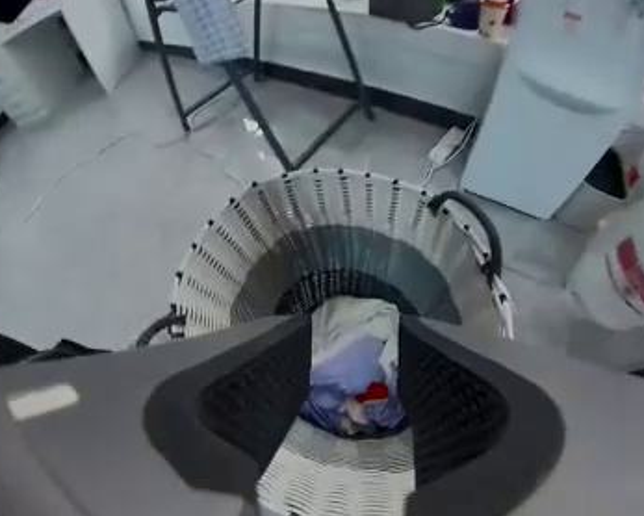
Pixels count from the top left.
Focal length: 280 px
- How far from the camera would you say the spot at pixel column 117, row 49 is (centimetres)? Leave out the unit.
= 134.2
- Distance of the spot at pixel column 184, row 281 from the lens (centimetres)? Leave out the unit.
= 34.3
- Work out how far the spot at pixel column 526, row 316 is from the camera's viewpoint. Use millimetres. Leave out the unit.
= 624
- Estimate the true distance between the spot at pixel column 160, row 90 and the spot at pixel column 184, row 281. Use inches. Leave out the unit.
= 59.6
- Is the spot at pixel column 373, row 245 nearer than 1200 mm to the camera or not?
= yes
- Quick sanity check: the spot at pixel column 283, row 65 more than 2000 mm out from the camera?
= no
